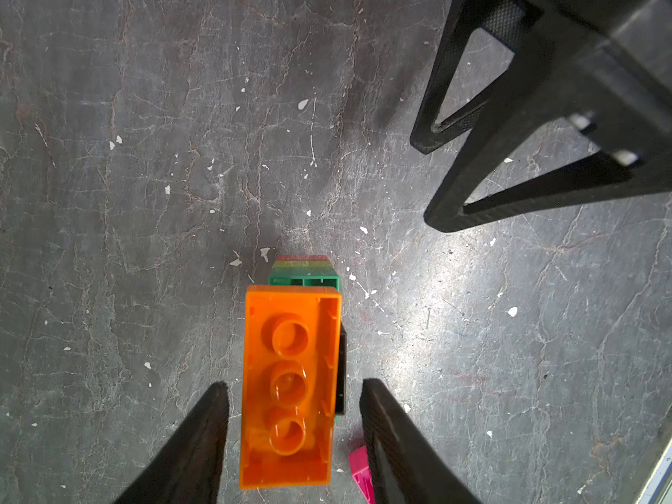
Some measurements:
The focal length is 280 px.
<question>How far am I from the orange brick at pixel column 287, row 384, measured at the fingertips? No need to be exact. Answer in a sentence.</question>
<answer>Distance from the claw tips to the orange brick at pixel column 287, row 384 is estimated at 0.01 m.</answer>
